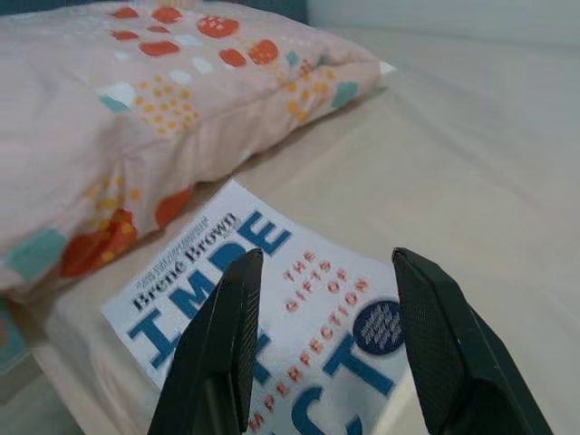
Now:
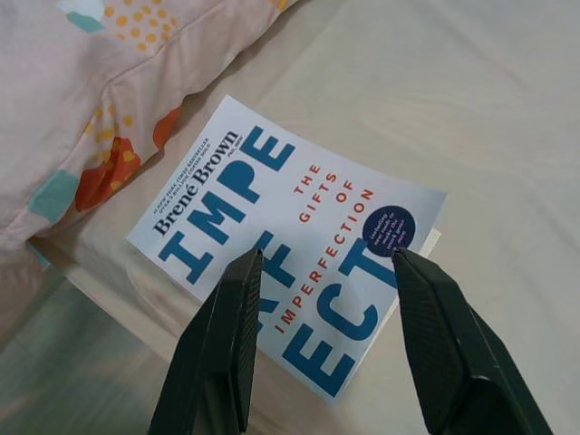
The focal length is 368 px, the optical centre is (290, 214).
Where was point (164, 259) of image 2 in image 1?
[133, 337]
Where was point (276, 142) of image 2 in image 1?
[274, 228]
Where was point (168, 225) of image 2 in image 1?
[147, 301]
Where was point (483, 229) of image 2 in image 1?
hidden
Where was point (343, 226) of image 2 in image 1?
[332, 318]
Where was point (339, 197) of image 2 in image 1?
[331, 286]
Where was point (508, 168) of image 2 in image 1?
[523, 280]
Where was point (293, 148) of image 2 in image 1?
[289, 234]
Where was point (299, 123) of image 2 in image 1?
[303, 218]
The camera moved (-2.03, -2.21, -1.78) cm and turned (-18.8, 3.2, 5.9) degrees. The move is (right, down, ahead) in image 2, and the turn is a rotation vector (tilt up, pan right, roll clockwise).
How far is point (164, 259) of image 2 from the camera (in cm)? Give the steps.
In image 1: (133, 337)
Lens distortion: small
With the camera's turn undone = (133, 337) rotated by (18.8, -3.2, -5.9) degrees = (125, 229)
Disparity in x = 125 − 164 = -39 px
Pixels from centre = 125 − 290 = -165 px
Depth = (focal length × move right − pixels from centre × move ahead) / disparity = (368 × (-2.03) − (-165) × (-1.78)) / (-39) = (-747.04 − 293.7) / (-39) = -1040.74 / (-39) = 26.7 cm
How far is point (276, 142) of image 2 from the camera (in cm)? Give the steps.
In image 1: (274, 228)
Lens distortion: small
With the camera's turn undone = (274, 228) rotated by (18.8, -3.2, -5.9) degrees = (247, 107)
Disparity in y = 107 − 142 = -35 px
Pixels from centre = 107 − 214 = -107 px
Depth = (focal length × move down − pixels from centre × move ahead) / disparity = (368 × (-2.21) − (-107) × (-1.78)) / (-35) = (-813.28 − 190.46) / (-35) = -1003.74 / (-35) = 28.7 cm
